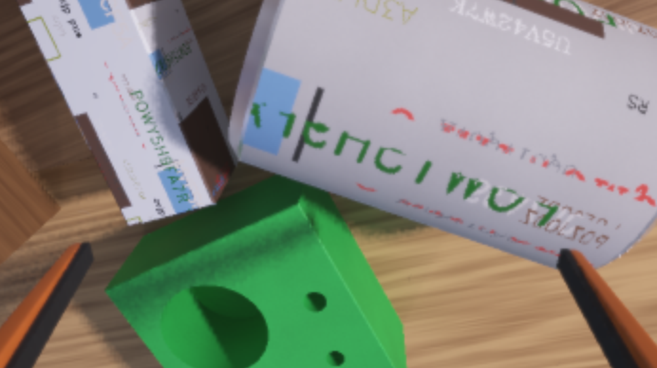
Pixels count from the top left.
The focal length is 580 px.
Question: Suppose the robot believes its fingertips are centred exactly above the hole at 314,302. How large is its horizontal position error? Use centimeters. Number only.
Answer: 5

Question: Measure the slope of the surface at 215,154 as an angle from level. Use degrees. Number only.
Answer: 90

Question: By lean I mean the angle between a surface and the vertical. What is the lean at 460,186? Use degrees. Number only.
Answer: 71

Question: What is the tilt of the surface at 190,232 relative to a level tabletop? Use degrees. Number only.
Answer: 90

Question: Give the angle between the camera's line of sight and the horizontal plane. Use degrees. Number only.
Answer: 66

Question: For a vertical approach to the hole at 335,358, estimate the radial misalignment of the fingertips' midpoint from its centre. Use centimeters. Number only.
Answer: 7

